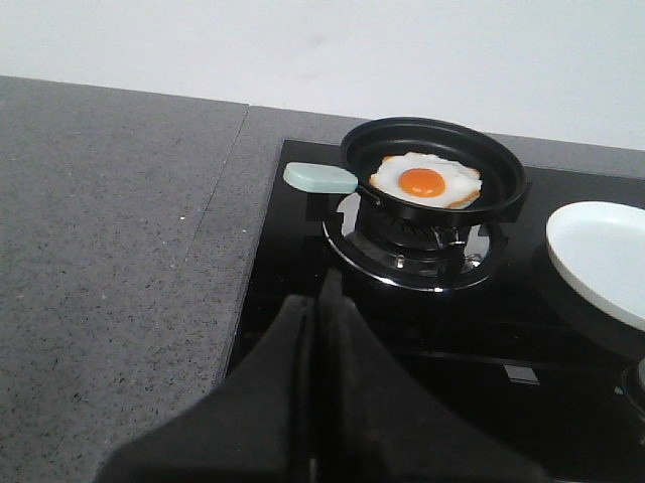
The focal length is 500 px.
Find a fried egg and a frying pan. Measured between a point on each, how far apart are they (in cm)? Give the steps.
Fried egg: pixel (428, 180), depth ~ 43.7 cm
Frying pan: pixel (390, 136), depth ~ 50.2 cm
Gap across the image ~ 5.6 cm
Depth gap = 50.2 - 43.7 = 6.5 cm
Total distance = sqrt(gap across the image**2 + depth gap**2) = sqrt(5.6**2 + 6.5**2) = 8.6 cm
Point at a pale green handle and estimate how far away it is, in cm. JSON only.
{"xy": [312, 178], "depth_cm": 34.5}
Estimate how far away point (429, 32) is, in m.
0.632
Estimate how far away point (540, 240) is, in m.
0.505
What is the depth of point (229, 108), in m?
0.693
